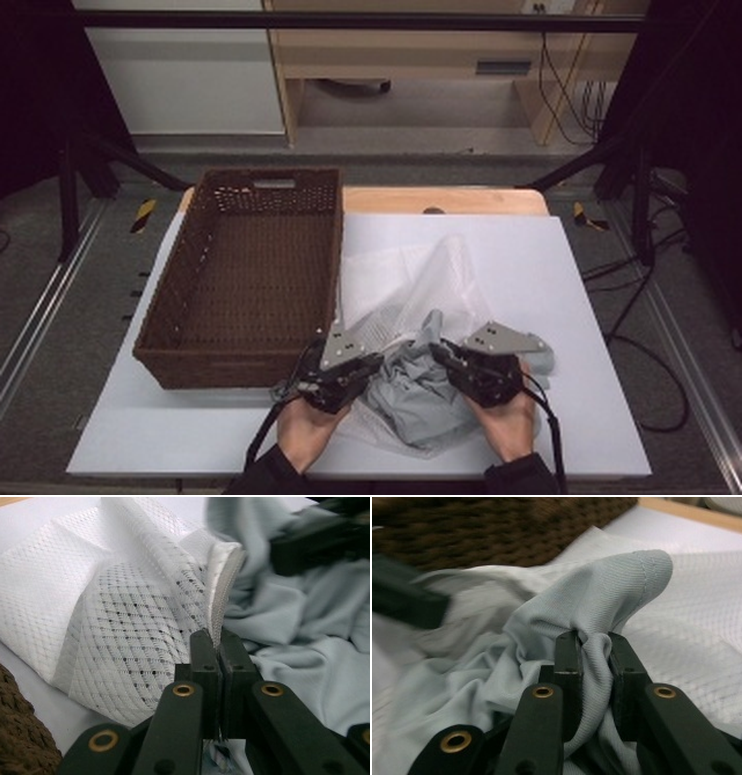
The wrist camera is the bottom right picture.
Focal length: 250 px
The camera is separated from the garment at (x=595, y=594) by 0.09 metres.
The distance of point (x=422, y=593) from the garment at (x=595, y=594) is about 0.06 metres.
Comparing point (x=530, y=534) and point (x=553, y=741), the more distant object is point (x=530, y=534).
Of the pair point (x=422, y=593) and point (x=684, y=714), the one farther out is point (x=422, y=593).
